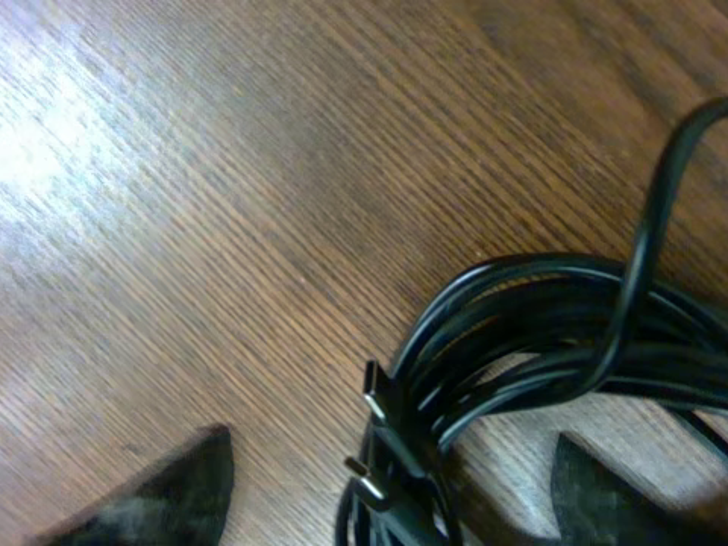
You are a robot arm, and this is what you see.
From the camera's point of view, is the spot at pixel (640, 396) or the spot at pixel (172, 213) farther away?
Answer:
That's the spot at pixel (172, 213).
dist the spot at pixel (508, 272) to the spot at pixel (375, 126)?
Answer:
Best guess: 1.6 inches.
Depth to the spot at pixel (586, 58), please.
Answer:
Around 3.6 inches.
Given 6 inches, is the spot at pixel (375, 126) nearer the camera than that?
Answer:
Yes
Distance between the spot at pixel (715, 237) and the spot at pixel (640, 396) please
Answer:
1.3 inches or so.
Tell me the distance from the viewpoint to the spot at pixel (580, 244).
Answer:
3.8 inches from the camera.
